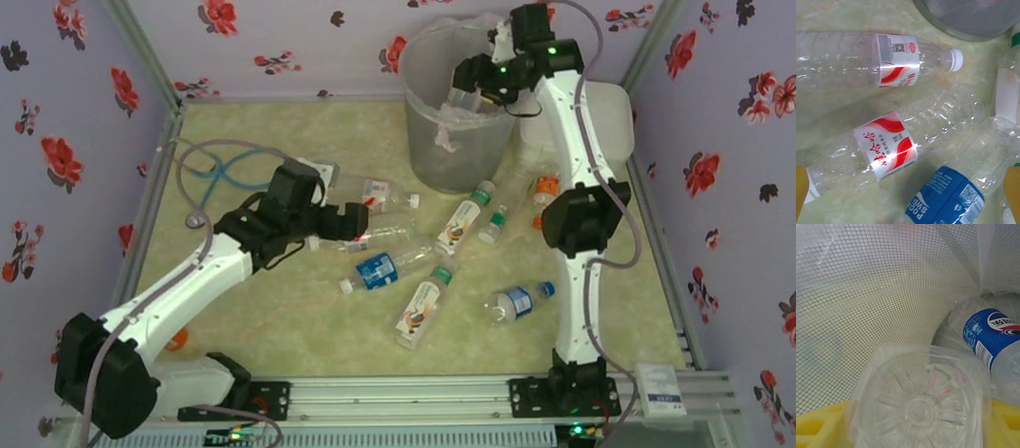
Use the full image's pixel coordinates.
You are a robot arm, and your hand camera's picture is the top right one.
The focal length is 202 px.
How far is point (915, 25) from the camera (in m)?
0.329
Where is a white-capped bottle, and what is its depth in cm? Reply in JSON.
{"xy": [867, 61], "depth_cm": 22.8}
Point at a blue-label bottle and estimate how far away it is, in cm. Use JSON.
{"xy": [944, 198], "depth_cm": 20.2}
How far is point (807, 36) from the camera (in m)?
0.220
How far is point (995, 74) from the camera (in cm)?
33.9
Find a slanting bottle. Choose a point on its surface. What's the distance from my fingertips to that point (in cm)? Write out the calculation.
Where the fingertips would meet: pixel (905, 163), depth: about 9.5 cm
Slanting bottle: pixel (893, 145), depth: about 20.1 cm
Ahead = object depth - fingertip depth = 20.1 - 9.5 = 10.6 cm
Right of the fingertips: about -1.1 cm
Down from the fingertips: about 1.4 cm
Distance = sqrt(ahead^2 + right^2 + down^2) = sqrt(10.6^2 + (-1.1)^2 + 1.4^2) = 10.7 cm
